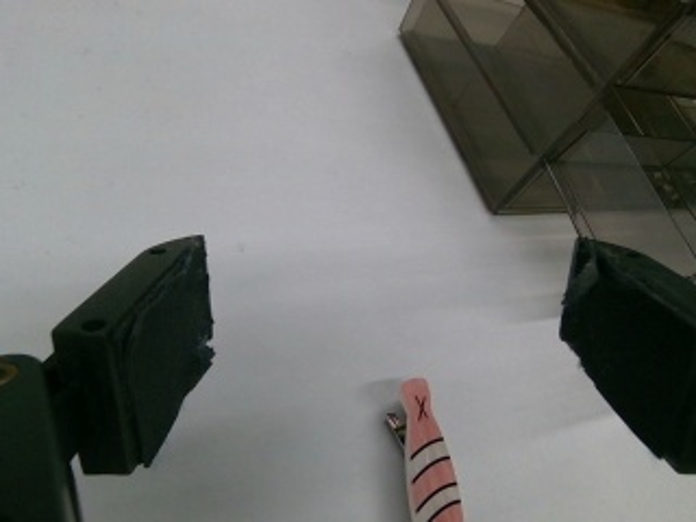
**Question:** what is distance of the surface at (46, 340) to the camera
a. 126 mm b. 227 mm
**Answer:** a

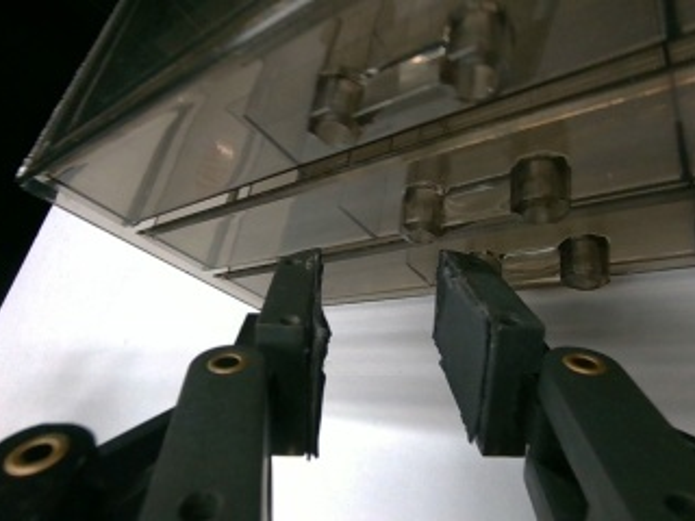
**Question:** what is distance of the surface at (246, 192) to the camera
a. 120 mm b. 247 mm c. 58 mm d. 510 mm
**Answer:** a

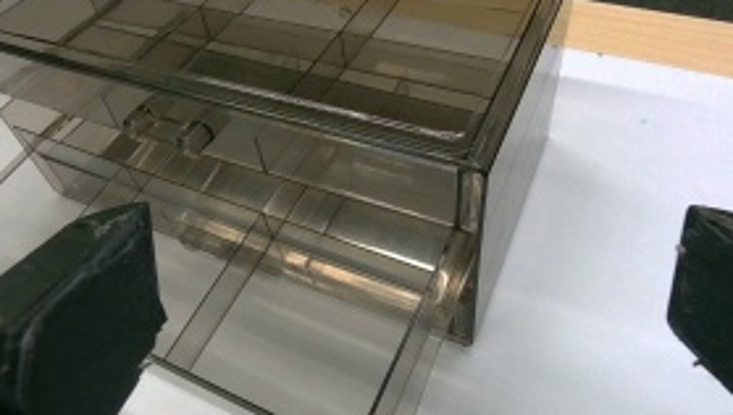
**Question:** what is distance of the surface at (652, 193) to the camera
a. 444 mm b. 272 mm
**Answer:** b

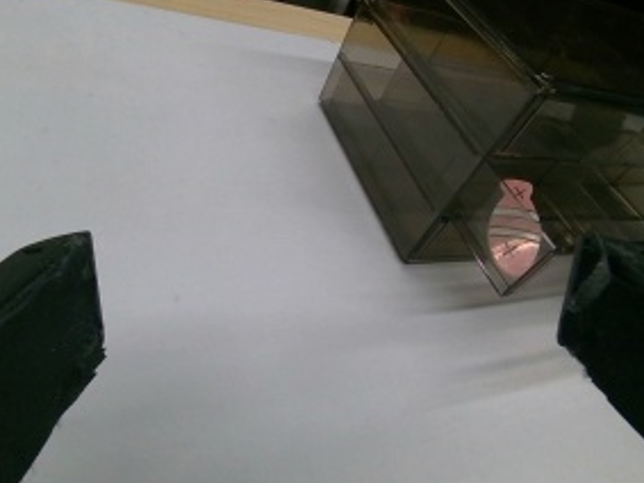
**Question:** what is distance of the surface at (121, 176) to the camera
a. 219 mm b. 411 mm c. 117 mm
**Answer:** a

